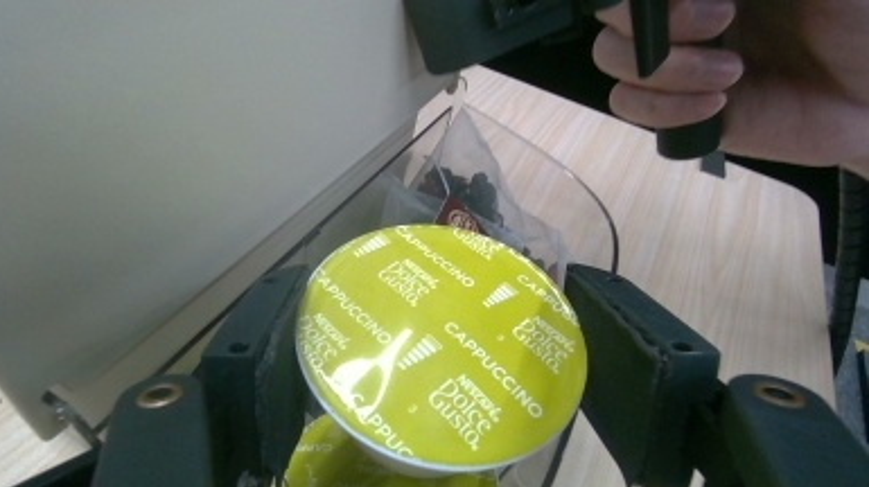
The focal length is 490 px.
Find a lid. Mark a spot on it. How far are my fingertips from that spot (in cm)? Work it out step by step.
Where the fingertips would meet: at (432, 303), depth: about 11.4 cm
Lid: at (441, 350), depth: about 7.4 cm
Ahead = object depth - fingertip depth = 7.4 - 11.4 = -4.0 cm
Right of the fingertips: about -0.2 cm
Down from the fingertips: about 0.5 cm
Distance = sqrt(ahead^2 + right^2 + down^2) = sqrt((-4.0)^2 + (-0.2)^2 + 0.5^2) = 4.0 cm
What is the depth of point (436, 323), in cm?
7.7
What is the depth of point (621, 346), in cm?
7.7
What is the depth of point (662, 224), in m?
0.356
